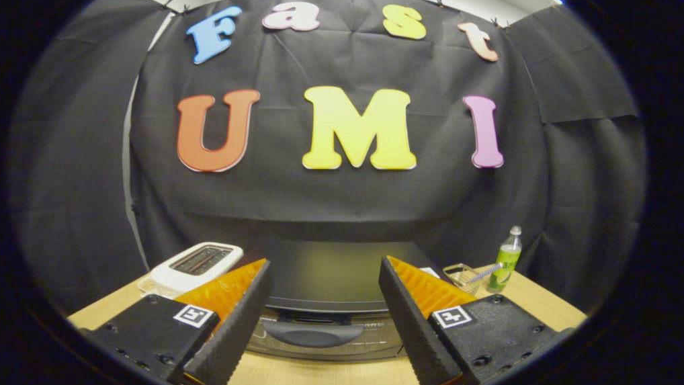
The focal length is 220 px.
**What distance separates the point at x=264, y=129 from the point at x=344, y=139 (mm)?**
246 mm

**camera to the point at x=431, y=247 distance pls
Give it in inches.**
25.9 in

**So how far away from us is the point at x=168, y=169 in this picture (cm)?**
57.3 cm

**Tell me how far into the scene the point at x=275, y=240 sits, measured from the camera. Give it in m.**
0.407 m

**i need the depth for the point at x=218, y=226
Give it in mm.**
591 mm

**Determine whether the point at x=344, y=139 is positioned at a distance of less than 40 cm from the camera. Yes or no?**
No

